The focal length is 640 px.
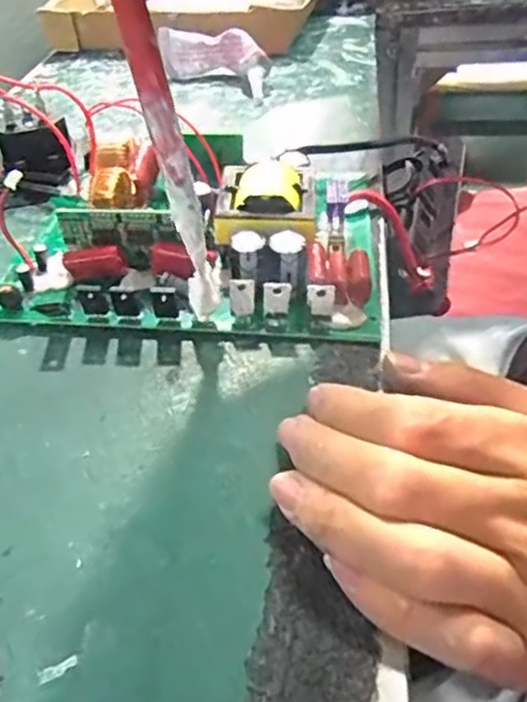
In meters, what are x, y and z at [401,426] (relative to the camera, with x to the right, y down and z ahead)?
(0.039, 0.020, 0.194)

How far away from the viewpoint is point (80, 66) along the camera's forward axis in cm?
50.5

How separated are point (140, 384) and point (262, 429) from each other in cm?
5.2

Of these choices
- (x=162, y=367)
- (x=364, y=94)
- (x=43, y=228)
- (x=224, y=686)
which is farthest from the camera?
(x=364, y=94)

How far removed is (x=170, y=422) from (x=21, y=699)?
0.308 feet

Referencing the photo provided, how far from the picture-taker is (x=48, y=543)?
20.5 centimetres

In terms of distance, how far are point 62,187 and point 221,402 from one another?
17.4cm

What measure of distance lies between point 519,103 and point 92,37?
39.6cm

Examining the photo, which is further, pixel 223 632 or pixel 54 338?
pixel 54 338

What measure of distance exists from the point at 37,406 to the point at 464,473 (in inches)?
5.99

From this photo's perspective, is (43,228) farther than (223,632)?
Yes

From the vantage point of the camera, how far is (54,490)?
218 mm

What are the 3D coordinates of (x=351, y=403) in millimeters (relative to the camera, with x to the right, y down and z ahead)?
(27, 15, 209)

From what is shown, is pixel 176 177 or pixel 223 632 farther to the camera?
pixel 176 177

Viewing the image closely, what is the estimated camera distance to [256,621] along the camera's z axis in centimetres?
19.0

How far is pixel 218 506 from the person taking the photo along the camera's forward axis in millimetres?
214

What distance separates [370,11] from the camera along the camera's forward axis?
0.56 metres

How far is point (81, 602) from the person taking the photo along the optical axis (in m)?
0.19

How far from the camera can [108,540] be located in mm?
206

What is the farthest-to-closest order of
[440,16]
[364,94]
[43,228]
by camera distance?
[440,16]
[364,94]
[43,228]

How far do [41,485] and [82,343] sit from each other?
6.7 centimetres

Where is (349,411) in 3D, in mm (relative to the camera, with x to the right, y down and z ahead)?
(26, 17, 207)

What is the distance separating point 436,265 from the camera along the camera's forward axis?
1.153 ft
